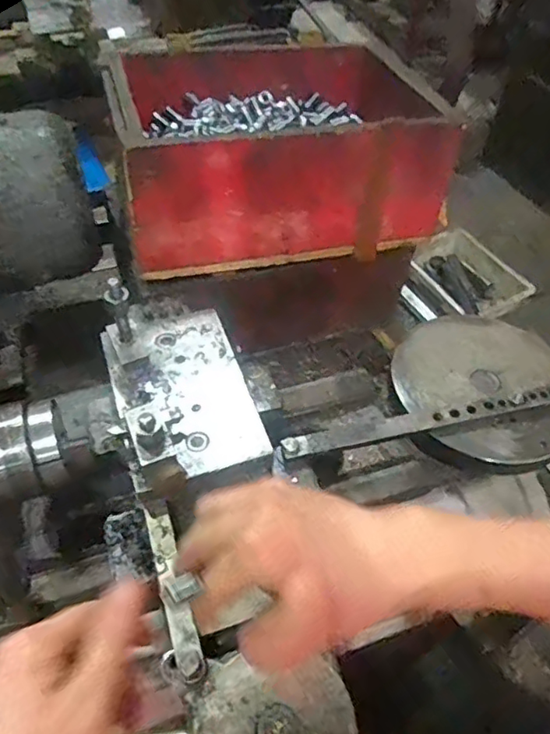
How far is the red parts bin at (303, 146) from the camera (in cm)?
70.7
